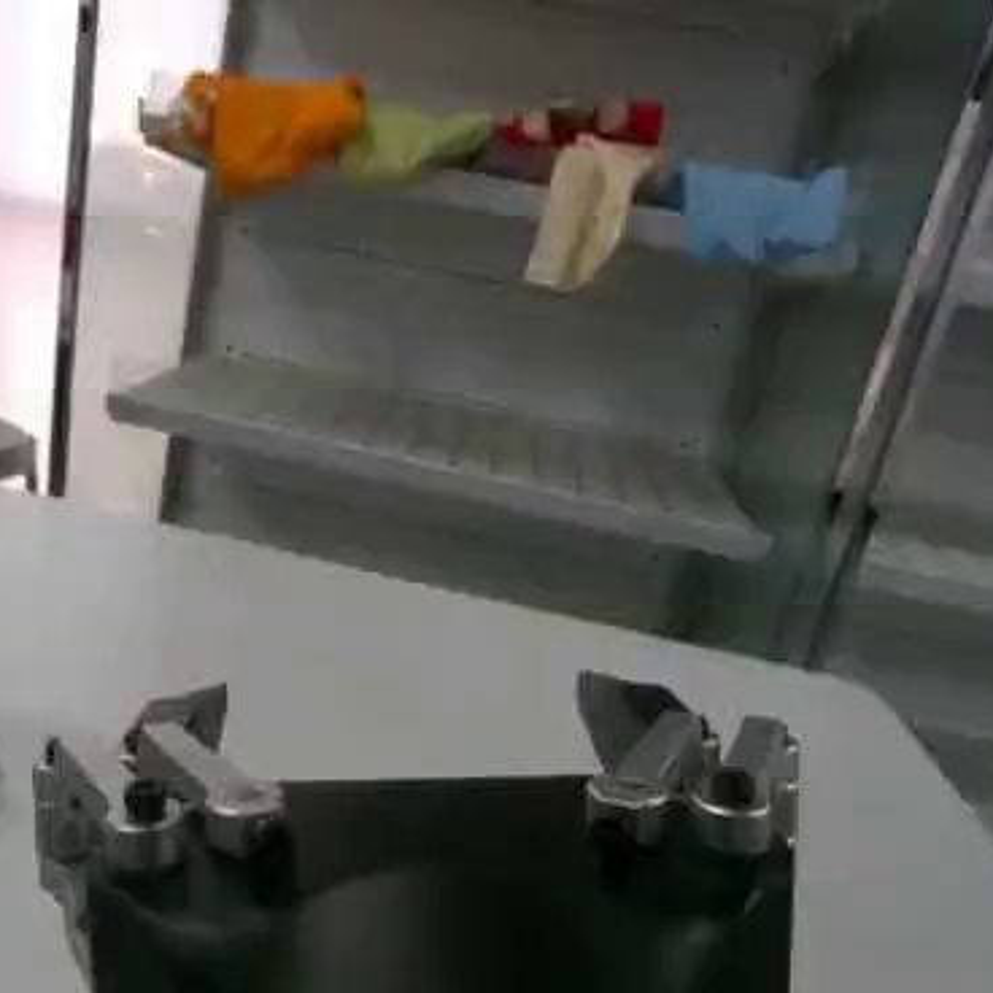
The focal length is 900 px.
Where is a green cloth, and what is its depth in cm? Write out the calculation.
Location: (411, 144)
Edges: (349, 143), (487, 143)
Apparent size = 487 − 349 = 138 px
Actual size ≈ 16.6 cm
Depth = focal length × actual size ÷ apparent size = 900 × 16.6 ÷ 138 = 108.3 cm
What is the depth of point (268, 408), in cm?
129.2
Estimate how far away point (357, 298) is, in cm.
148.6
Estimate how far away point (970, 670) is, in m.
1.44
